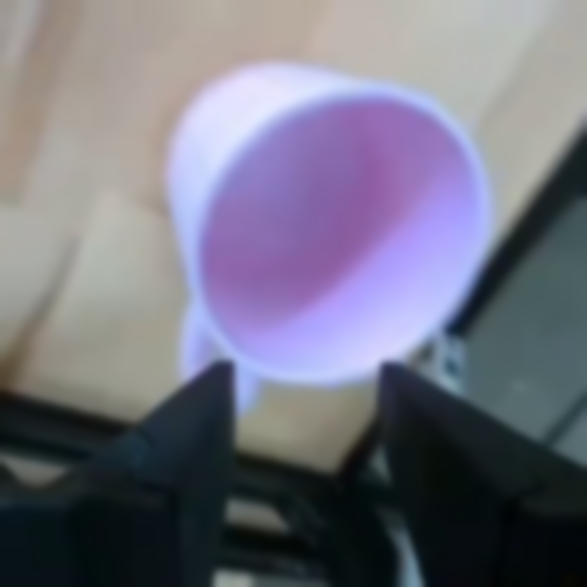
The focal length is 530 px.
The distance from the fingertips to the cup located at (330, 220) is 13.5 cm.
